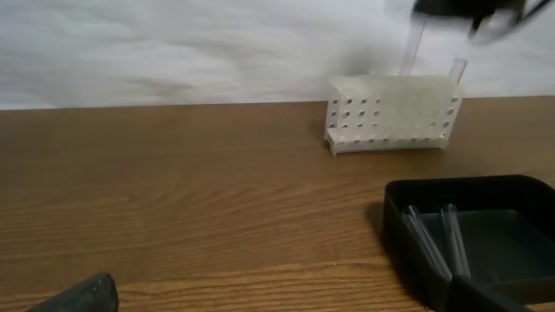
What's the distance to the black tray located at (x=416, y=263) from the camera position? Give it in inches. Tell me briefly.
Answer:
About 11.3 in from the camera.
What's the distance to the white rack located at (x=395, y=113) from the camera position? Give it in inches. Tell me briefly.
Answer:
About 18.3 in from the camera.
State the lateral offset of the black tray located at (x=416, y=263) with respect to the gripper tips. Give it in inches. Reply in plain English.
Answer:
Roughly 4.5 in to the right for the black tray located at (x=416, y=263).
